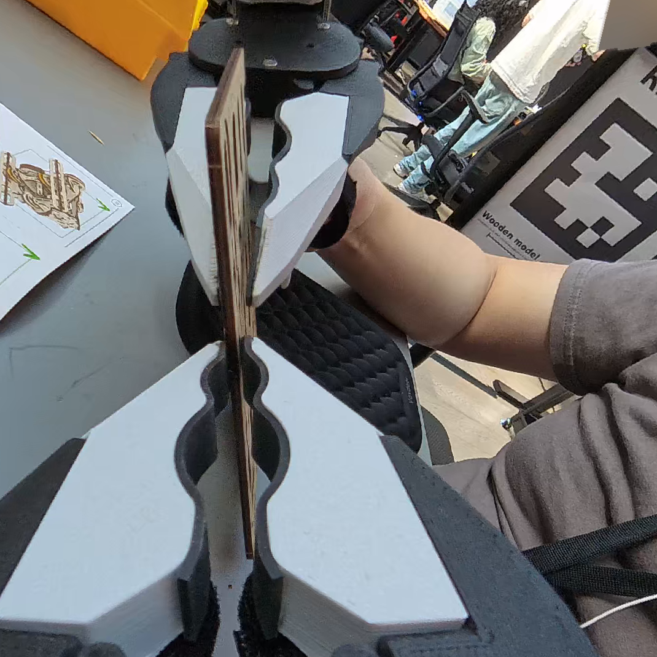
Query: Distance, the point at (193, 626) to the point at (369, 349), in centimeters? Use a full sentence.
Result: The vector from the point at (193, 626) to the point at (369, 349) has a length of 29.2 cm.
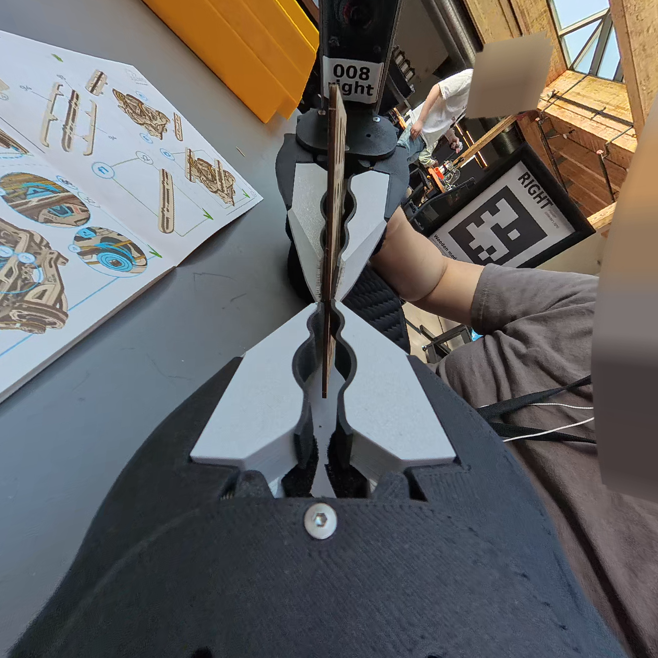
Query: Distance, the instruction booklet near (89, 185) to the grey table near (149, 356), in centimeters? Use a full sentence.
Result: The vector from the instruction booklet near (89, 185) to the grey table near (149, 356) has a length of 10.3 cm.
